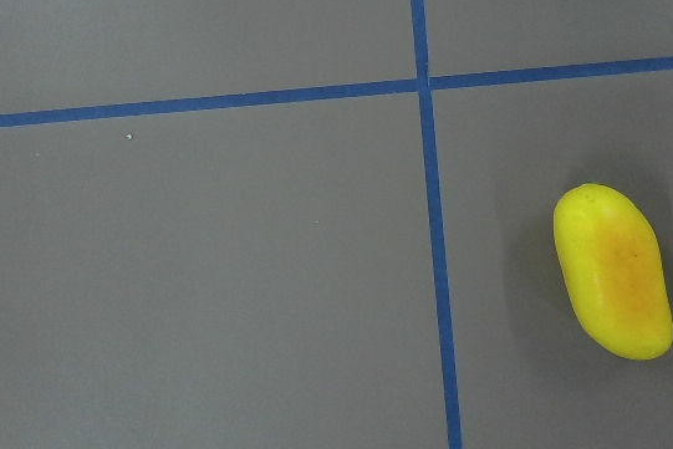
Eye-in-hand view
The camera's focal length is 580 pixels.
longest dimension the mango
=> 11.5 centimeters.
